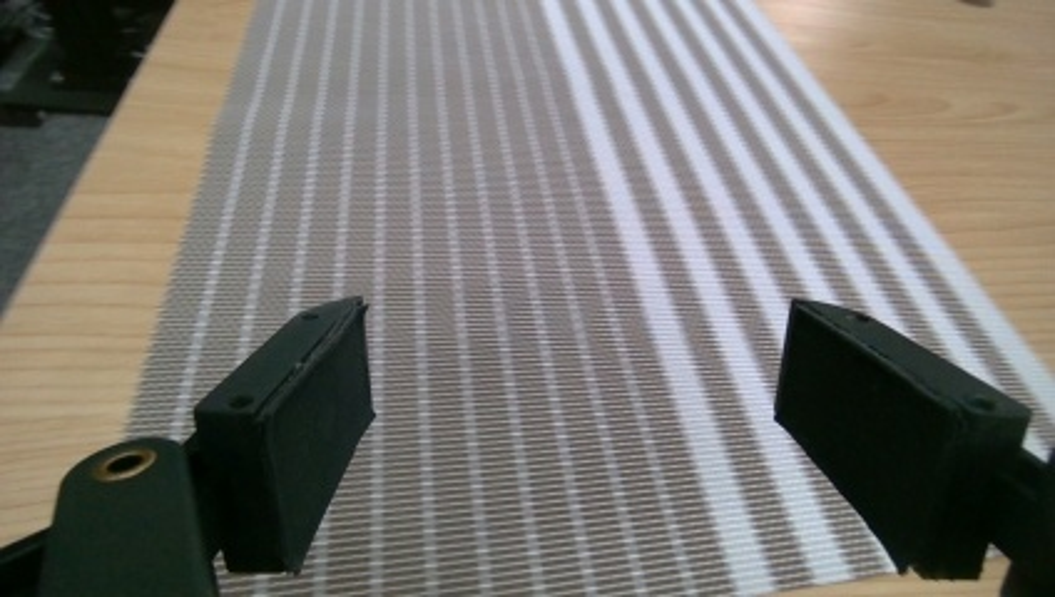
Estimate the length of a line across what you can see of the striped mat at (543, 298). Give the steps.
Real size ≈ 30.1 cm
Edge pixels: (167, 298), (989, 298)
Size in the image = 989 − 167 = 822 px
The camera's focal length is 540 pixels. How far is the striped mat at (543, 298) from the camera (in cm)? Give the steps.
Distance from the camera = focal length × real size / size in the image = 540 × 30.1 / 822 = 19.8 cm
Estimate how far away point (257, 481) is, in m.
0.065
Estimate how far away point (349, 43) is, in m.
0.256
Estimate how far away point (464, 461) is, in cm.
14.6
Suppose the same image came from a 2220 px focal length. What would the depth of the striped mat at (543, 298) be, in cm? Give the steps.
Distance from the camera = focal length × real size / size in the image = 2220 × 30.1 / 822 = 81.3 cm
